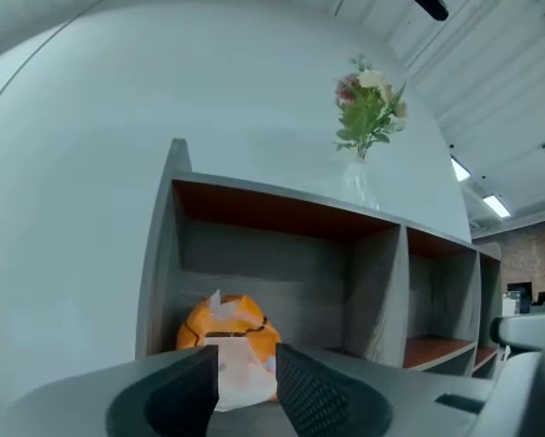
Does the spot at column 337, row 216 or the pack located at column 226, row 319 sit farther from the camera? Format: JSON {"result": "spot at column 337, row 216"}
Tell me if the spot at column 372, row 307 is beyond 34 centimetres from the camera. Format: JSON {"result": false}
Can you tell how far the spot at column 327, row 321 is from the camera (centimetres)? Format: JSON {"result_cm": 30.8}
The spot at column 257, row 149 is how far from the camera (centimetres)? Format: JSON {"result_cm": 38.7}
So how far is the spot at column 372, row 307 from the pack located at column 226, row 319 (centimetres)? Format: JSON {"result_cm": 24.1}
